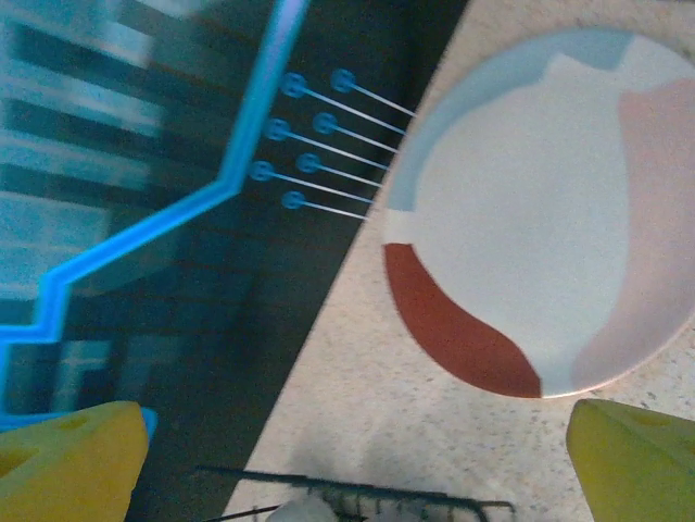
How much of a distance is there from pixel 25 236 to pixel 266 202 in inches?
7.06

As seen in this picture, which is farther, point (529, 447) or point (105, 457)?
point (529, 447)

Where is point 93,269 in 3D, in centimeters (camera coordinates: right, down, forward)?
(-20.4, 0.3, 33.7)

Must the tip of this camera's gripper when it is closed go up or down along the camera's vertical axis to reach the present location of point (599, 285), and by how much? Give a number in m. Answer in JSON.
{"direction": "up", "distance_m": 0.022}

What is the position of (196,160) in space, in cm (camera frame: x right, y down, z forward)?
(-11.9, -8.1, 32.8)

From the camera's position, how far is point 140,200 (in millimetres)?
325

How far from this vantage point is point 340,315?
0.45 m

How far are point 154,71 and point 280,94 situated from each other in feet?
0.30

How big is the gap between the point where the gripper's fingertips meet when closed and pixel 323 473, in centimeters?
39.9

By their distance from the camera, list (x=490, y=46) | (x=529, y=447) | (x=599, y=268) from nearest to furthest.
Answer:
(x=599, y=268)
(x=529, y=447)
(x=490, y=46)

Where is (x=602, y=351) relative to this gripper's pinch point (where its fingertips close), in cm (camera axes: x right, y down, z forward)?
(14.9, 1.7, 15.8)

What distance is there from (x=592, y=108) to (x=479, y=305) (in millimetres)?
150

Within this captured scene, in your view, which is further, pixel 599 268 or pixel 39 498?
pixel 599 268

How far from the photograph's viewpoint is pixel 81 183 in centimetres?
29.9

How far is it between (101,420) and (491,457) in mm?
286

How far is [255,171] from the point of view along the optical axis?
0.36 meters

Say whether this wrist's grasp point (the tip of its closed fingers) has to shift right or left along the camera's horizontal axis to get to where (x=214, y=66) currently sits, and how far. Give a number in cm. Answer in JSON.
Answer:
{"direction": "left", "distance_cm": 9.7}

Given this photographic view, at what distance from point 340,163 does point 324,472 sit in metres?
0.32

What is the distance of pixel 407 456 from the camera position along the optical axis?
0.36 metres

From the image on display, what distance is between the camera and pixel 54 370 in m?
0.37

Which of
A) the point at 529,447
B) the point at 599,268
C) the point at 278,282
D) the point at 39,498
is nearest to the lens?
the point at 39,498

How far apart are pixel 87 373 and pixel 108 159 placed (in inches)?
8.15

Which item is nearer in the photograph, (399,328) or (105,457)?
(105,457)

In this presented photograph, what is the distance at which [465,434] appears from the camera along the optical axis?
319mm

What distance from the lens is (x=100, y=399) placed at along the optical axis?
1.341 feet

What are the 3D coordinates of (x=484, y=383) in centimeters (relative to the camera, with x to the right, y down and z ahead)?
(9.7, 8.4, 30.2)

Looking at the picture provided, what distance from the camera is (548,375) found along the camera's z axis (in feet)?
0.88
